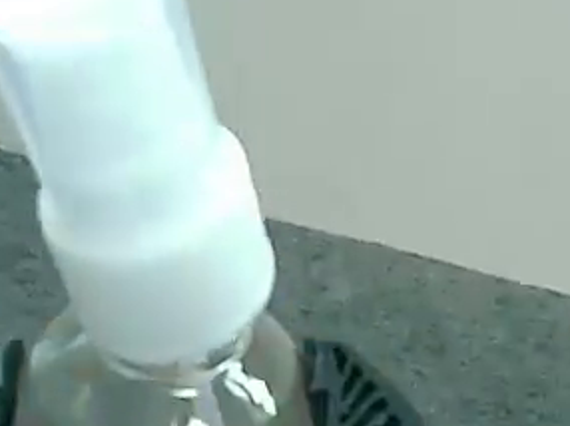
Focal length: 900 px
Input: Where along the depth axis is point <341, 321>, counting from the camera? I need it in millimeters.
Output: Somewhere near 313 mm.
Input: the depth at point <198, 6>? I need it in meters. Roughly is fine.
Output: Looks like 0.32 m.
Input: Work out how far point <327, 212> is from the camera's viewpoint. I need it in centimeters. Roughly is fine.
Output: 35 cm, roughly.
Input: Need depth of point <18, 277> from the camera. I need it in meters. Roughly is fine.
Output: Point <18, 277> sits about 0.31 m away.
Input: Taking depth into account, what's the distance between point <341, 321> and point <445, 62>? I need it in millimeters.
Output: It comes to 94 mm.
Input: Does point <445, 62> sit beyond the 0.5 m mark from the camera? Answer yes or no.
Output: No.
